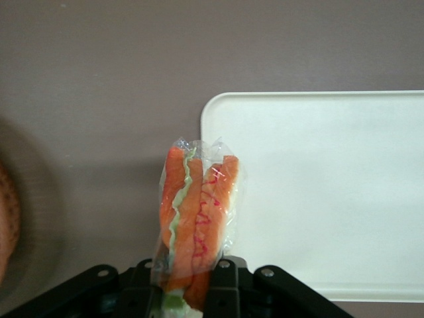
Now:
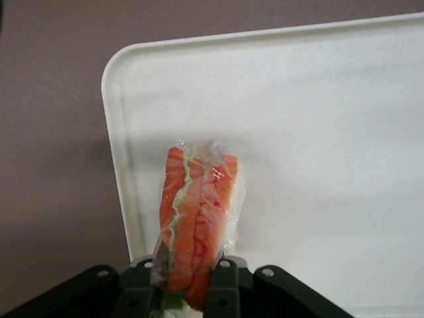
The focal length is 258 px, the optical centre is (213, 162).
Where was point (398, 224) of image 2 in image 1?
[390, 225]
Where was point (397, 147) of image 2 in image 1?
[390, 172]
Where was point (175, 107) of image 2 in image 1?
[245, 135]
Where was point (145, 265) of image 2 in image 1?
on the gripper
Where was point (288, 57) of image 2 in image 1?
[323, 109]
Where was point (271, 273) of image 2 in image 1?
on the gripper
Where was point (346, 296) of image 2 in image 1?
[353, 277]
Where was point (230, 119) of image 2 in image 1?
[281, 146]
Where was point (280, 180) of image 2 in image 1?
[312, 190]
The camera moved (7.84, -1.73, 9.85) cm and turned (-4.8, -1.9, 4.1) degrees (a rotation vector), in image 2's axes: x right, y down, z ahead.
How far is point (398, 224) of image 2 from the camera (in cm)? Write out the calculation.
In image 1: (390, 225)
Lens distortion: small
Without the rotation = (390, 225) rotated by (4.8, 1.9, -4.1) degrees = (403, 191)
Parallax in y = 191 - 224 = -33 px
Pixels from centre = 191 - 162 = 29 px
Depth = (focal length × move down - pixels from centre × move ahead) / parallax = (258 × (-1.73) - 29 × 9.85) / (-33) = (-446.34 - 285.65) / (-33) = -731.99 / (-33) = 22.2 cm
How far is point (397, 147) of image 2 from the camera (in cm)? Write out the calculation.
In image 1: (390, 172)
Lens distortion: small
Without the rotation = (390, 172) rotated by (4.8, 1.9, -4.1) degrees = (403, 137)
Parallax in y = 137 - 147 = -10 px
Pixels from centre = 137 - 162 = -25 px
Depth = (focal length × move down - pixels from centre × move ahead) / parallax = (258 × (-1.73) - (-25) × 9.85) / (-10) = (-446.34 - (-246.25)) / (-10) = -200.09 / (-10) = 20.0 cm
